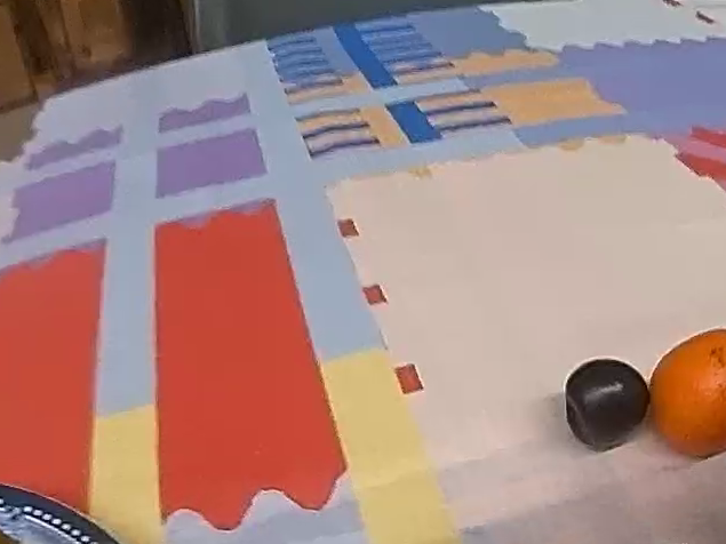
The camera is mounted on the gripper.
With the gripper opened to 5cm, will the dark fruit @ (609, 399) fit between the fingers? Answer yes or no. yes
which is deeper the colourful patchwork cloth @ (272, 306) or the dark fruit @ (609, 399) the colourful patchwork cloth
